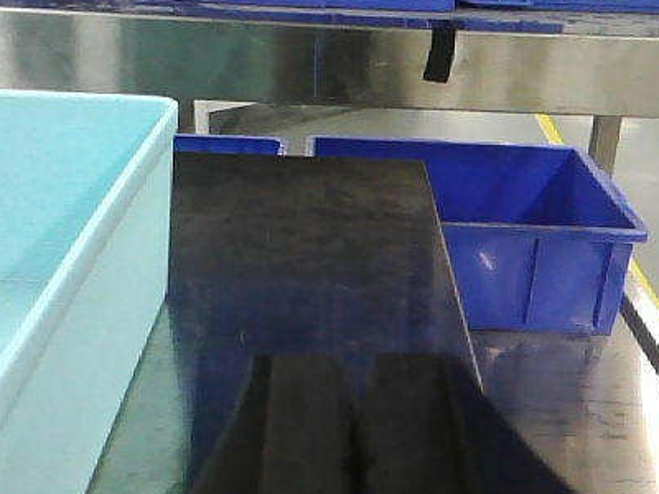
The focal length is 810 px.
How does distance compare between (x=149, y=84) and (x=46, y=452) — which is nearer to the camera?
(x=46, y=452)

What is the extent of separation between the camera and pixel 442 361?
11.2cm

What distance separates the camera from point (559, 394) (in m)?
1.136

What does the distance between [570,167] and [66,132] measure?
42.96 inches

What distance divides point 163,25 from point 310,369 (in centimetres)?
50.6

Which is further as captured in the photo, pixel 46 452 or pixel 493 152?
pixel 493 152

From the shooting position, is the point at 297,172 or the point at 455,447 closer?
the point at 455,447

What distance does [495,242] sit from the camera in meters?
1.129

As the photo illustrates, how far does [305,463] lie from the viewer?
0.091 meters

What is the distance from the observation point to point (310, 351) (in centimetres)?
38.7

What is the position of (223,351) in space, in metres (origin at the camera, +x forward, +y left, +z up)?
(0.392, 0.050, -0.049)

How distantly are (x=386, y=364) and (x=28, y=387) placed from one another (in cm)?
14.7

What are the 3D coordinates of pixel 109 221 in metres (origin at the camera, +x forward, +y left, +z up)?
(0.288, 0.077, 0.009)

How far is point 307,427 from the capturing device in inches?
3.86

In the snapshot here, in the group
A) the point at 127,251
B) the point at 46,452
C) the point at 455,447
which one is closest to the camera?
the point at 455,447

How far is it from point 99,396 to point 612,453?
0.892m

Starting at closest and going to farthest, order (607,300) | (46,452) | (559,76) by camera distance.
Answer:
(46,452) → (559,76) → (607,300)

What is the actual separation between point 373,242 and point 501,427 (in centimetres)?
40.5

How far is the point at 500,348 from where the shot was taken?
1195 mm

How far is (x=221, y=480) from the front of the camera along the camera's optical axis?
3.56 inches

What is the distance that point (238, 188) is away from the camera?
0.568 meters

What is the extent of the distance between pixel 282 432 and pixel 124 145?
29.9 centimetres

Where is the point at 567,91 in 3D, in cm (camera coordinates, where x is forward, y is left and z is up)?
(57.8, -17.2, 11.2)
